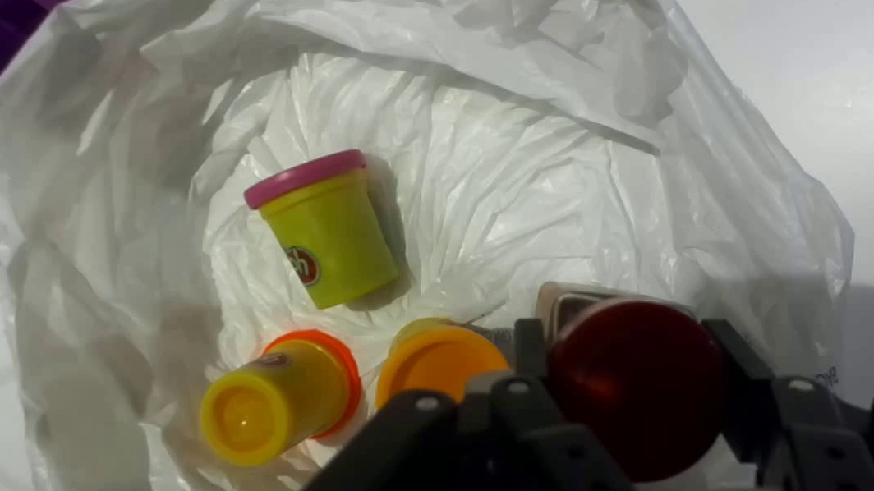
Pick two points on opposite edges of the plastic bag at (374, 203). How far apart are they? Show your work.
Actual span ≈ 25.7 cm
Endpoints: (7, 319), (734, 90)
Span in pixels = √((734 - 7)² + (319 - 90)²) = 762 px
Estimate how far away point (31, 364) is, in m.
0.211
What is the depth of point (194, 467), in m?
0.242
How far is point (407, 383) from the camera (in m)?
0.215
